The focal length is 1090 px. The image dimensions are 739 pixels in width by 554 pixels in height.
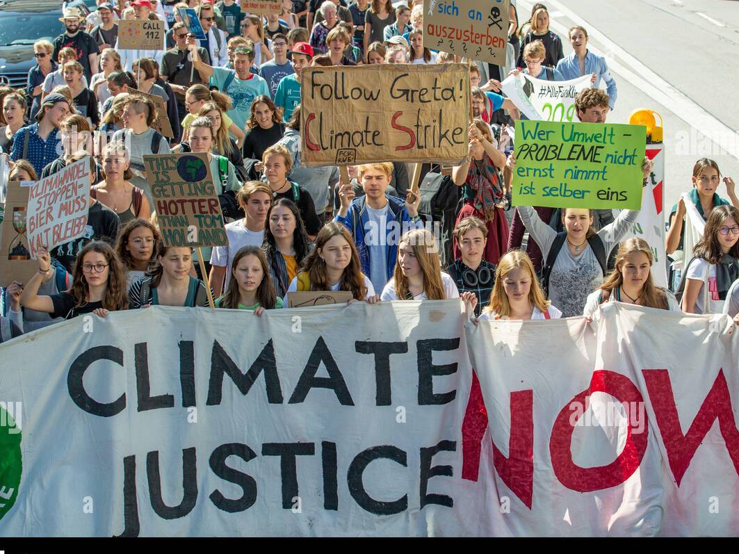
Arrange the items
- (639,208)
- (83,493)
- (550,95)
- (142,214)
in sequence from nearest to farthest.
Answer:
(83,493) < (639,208) < (142,214) < (550,95)

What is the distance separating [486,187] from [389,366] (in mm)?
2504

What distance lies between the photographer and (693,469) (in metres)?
5.36

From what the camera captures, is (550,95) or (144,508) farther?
(550,95)

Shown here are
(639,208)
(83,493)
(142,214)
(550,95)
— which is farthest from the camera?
(550,95)

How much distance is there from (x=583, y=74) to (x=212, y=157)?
5643 mm

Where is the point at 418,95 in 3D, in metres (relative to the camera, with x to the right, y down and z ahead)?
(0.30, -1.13, 6.77)

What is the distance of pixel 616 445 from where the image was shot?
17.8ft

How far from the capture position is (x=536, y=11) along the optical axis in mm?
12957

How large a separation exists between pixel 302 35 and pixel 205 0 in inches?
154

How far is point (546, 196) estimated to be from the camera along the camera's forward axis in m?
6.55

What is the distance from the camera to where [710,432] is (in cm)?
540

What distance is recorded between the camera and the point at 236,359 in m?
5.61

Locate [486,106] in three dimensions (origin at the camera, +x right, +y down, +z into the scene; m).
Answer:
(1.09, -1.59, 10.14)

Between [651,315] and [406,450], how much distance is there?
1.41 metres

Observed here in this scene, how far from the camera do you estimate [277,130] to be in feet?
30.4

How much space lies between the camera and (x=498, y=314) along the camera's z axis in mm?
5898

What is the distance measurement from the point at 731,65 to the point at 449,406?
15.8 meters

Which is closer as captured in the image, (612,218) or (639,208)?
(639,208)

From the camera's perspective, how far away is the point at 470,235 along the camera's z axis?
6651mm

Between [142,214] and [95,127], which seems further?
[95,127]

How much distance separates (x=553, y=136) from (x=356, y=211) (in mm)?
1428

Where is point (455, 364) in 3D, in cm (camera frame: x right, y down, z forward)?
(44, 45, 562)
